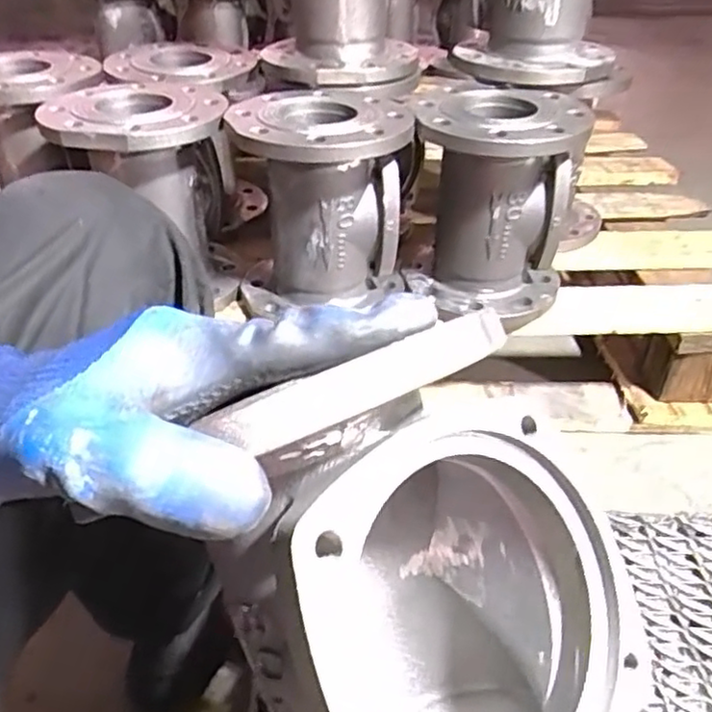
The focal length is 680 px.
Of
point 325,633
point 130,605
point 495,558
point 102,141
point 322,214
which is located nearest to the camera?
point 325,633

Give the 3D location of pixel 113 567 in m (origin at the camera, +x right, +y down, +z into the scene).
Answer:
(-0.184, 0.160, 0.515)

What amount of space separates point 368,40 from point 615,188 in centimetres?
52.1

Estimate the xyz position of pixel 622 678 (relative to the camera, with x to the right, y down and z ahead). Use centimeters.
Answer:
(11.3, 13.7, 28.9)

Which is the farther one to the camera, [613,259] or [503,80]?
[613,259]

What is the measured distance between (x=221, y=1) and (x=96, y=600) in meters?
1.20

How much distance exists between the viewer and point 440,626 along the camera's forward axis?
1.165ft

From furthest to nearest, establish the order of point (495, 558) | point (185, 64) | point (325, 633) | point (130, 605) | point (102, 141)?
point (185, 64)
point (102, 141)
point (130, 605)
point (495, 558)
point (325, 633)

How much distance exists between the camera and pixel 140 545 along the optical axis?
514 millimetres

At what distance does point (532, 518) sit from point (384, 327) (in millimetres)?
124

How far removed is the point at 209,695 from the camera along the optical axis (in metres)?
0.62

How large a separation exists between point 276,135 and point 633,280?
1.646 ft

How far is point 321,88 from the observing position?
774 mm

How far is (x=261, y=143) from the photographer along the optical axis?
646mm

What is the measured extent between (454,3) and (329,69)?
93.2cm

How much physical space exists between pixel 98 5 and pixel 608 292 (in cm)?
113.7

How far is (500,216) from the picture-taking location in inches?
29.04

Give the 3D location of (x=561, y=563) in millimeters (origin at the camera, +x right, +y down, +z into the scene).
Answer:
(92, 93, 304)

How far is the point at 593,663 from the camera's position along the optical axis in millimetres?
286

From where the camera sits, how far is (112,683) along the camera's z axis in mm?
622

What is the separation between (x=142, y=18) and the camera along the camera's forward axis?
1389 millimetres

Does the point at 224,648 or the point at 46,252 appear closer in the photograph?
the point at 46,252

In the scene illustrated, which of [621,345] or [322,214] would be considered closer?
[322,214]
